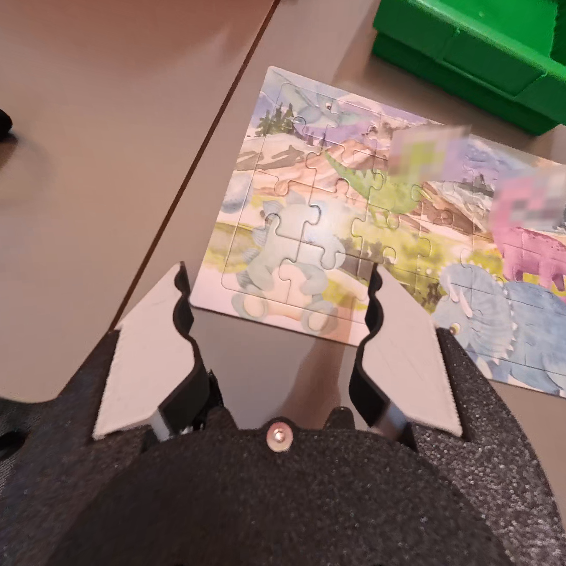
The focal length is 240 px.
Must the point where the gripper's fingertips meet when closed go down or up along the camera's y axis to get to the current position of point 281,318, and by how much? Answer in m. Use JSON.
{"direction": "down", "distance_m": 0.037}

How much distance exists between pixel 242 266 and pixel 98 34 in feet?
0.726

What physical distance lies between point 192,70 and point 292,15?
11.9cm

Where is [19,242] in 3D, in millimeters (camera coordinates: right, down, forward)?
(-158, -25, 142)

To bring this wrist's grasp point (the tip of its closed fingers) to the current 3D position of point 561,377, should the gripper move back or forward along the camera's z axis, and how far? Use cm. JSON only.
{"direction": "forward", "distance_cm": 2.2}

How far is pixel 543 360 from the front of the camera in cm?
17.6

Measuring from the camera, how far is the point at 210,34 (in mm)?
205

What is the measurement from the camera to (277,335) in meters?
0.152

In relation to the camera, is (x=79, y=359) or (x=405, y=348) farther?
(x=79, y=359)

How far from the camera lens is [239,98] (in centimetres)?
19.3

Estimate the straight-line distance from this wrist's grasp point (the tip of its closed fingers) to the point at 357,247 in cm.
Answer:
6.1

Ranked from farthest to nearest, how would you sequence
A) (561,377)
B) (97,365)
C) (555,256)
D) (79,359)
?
(555,256) → (561,377) → (79,359) → (97,365)

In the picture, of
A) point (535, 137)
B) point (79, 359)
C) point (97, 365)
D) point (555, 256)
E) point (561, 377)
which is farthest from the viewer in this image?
point (535, 137)

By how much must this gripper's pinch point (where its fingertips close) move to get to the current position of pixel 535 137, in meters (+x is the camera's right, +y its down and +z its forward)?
(0.249, -0.129, 0.082)

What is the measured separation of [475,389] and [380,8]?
0.906 feet

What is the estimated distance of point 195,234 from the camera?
16.0 cm

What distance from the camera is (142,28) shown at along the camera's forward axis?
196 mm

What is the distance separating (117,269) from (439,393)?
0.562 ft

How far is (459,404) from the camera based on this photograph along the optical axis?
0.202 feet

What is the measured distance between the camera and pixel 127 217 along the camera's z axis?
0.156 m

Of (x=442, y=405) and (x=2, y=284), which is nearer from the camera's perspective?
(x=442, y=405)

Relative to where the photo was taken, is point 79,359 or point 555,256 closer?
point 79,359

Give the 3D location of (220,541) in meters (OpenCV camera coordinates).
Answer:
(-0.010, 0.042, 0.038)

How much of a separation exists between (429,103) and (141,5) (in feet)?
0.878

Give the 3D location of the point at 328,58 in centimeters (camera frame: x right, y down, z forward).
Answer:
(4.2, -20.7, 21.9)

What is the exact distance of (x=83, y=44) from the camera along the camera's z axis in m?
0.183

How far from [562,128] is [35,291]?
0.472 meters
